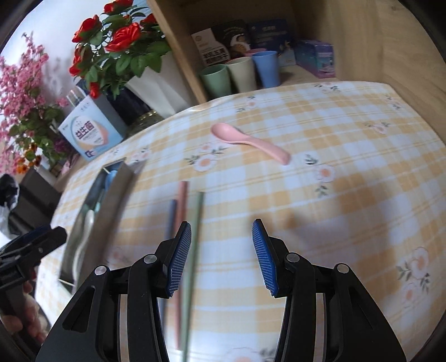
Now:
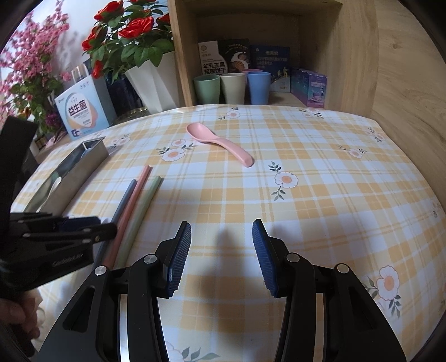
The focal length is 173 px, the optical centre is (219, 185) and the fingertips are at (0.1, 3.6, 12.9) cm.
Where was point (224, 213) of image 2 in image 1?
[275, 221]
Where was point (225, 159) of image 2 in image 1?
[261, 160]
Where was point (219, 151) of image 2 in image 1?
[252, 151]
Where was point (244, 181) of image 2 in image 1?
[286, 182]
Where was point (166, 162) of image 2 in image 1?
[201, 173]
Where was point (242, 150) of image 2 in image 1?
[274, 146]
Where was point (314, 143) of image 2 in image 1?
[340, 125]
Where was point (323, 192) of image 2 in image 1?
[360, 181]
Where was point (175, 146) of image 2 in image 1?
[204, 152]
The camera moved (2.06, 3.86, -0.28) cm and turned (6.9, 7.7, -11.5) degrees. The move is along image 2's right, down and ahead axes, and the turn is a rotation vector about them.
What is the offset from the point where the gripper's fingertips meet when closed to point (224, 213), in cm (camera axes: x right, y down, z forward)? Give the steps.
Match in image 1: (275, 221)
Lens distortion: small
Without the rotation = (275, 221) rotated by (-6.9, -7.7, 11.5) degrees = (242, 250)
Parallax in y = 250 - 213 = 37 px
Pixels from centre = 250 - 185 = 65 px
Depth = (focal length * move down - pixels from centre * move ahead) / parallax = (173 * 3.86 - 65 * (-0.28)) / 37 = (667.78 - (-18.2)) / 37 = 685.98 / 37 = 18.5 cm
Right of the camera = (x - centre x) * depth / focal length = (224 - 219) * 18.5 / 173 = 0.5 cm
Down from the camera = (y - centre y) * depth / focal length = (213 - 185) * 18.5 / 173 = 3.0 cm
Offset = (right, down, depth) - fingertips = (0.5, 3.0, 18.5) - (0.1, 3.6, 12.9) = (0.4, -0.6, 5.6) cm
Is that point where the fingertips would close? no
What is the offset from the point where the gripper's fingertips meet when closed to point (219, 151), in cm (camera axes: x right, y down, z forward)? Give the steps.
Match in image 1: (252, 151)
Lens distortion: small
Without the rotation = (252, 151) rotated by (-6.9, -7.7, 11.5) degrees = (232, 177)
Parallax in y = 177 - 151 = 26 px
Pixels from centre = 177 - 185 = -8 px
Depth = (focal length * move down - pixels from centre * move ahead) / parallax = (173 * 3.86 - (-8) * (-0.28)) / 26 = (667.78 - 2.24) / 26 = 665.54 / 26 = 25.6 cm
Right of the camera = (x - centre x) * depth / focal length = (219 - 219) * 25.6 / 173 = 0.0 cm
Down from the camera = (y - centre y) * depth / focal length = (151 - 185) * 25.6 / 173 = -5.0 cm
Offset = (right, down, depth) - fingertips = (0.0, -5.0, 25.6) - (0.1, 3.6, 12.9) = (-0.1, -8.6, 12.7) cm
Is that point where the fingertips would close? no
